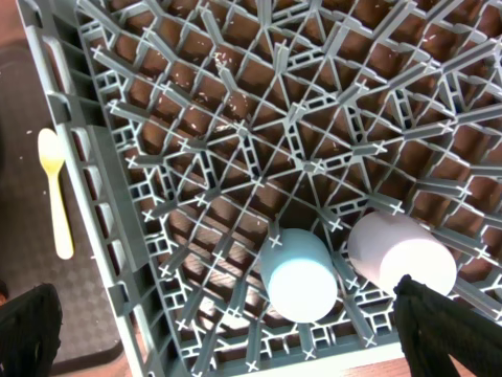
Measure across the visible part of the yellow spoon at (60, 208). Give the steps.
Physical span ~ 15.9 cm
Opposite edges: (47, 129), (68, 257)
Span in the image = sqrt((68 - 47)**2 + (257 - 129)**2) = 130 px
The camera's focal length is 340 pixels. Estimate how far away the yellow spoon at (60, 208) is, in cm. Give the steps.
Distance = focal length * physical span / span in the image = 340 * 15.9 / 130 = 41.6 cm
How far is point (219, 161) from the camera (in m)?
0.38
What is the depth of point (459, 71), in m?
0.34
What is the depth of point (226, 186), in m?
0.39
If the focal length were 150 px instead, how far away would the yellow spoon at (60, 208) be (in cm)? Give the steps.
Distance = focal length * physical span / span in the image = 150 * 15.9 / 130 = 18.3 cm
